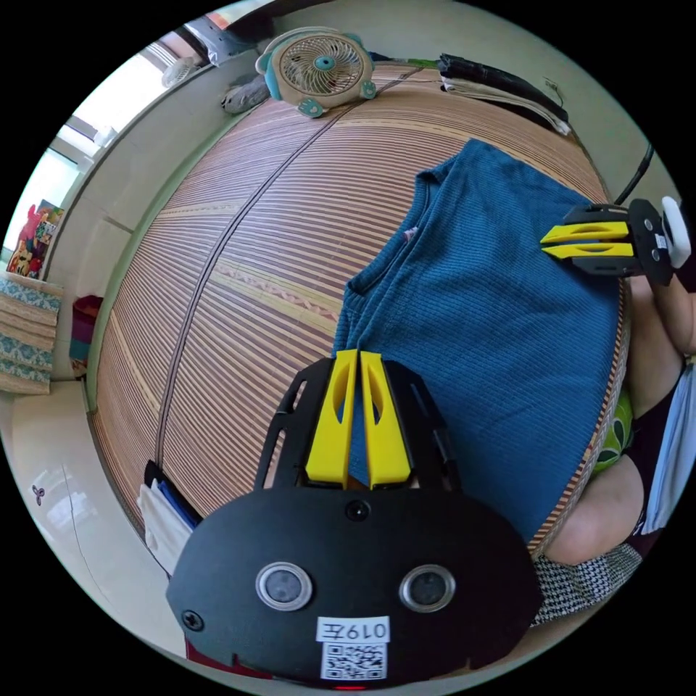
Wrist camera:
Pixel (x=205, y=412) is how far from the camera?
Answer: It's roughly 35.3 cm from the lens.
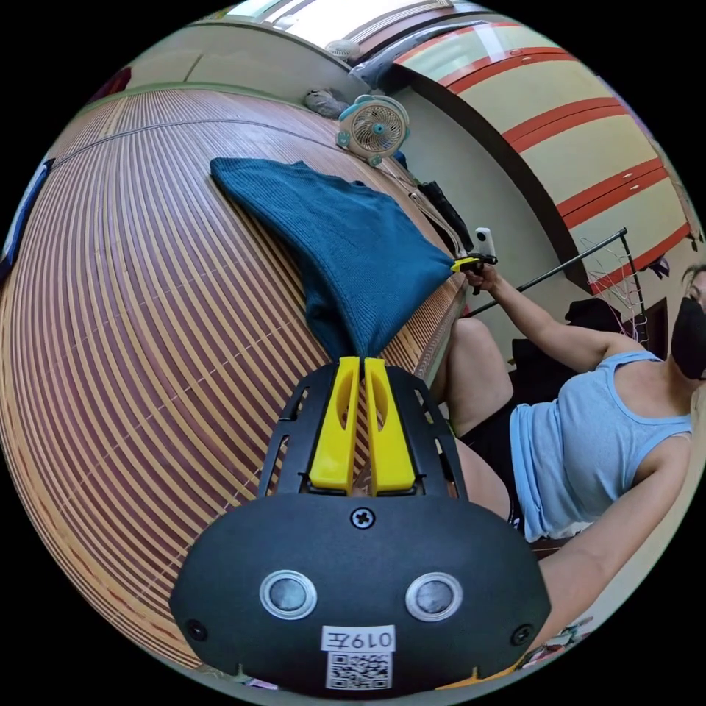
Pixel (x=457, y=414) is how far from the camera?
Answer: It's roughly 77.3 cm from the lens.
